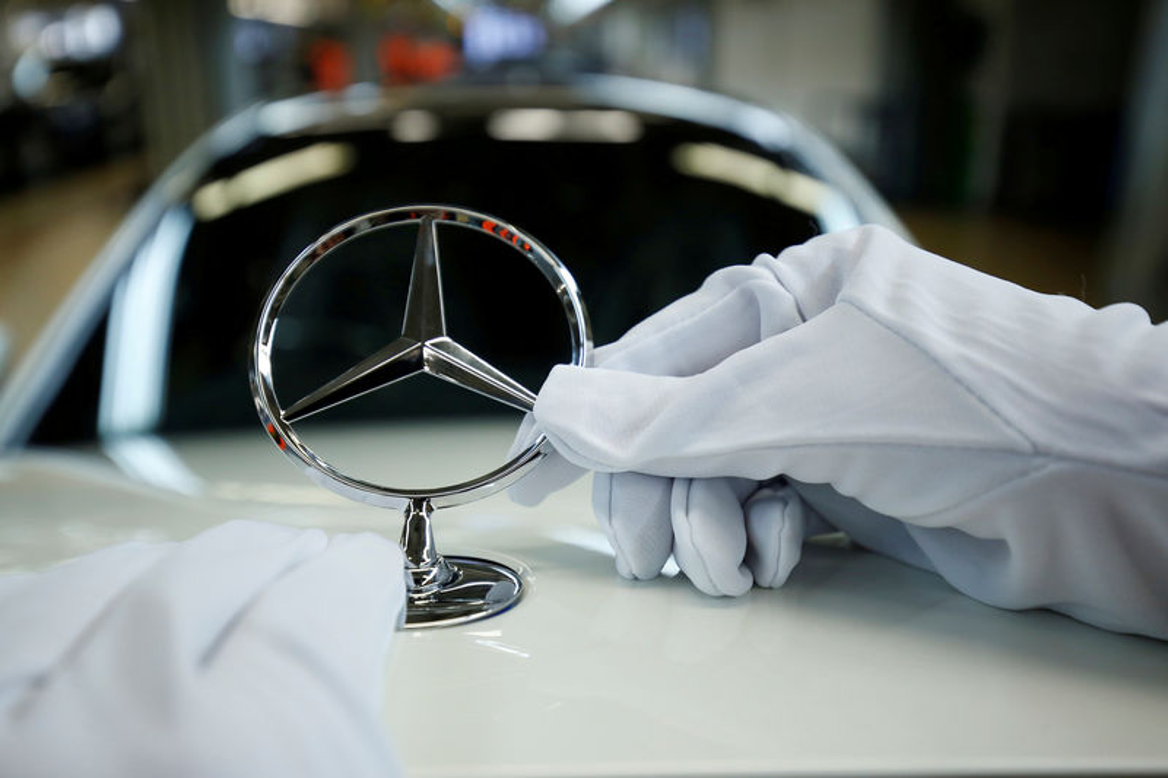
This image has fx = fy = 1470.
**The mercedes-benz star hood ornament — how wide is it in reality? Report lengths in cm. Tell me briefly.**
Probably around 5.9 centimeters.

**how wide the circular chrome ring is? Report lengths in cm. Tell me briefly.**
I'd put it at 5.8 centimeters.

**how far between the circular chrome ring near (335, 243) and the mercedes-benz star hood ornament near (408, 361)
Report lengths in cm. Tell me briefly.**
Roughly 2.4 centimeters.

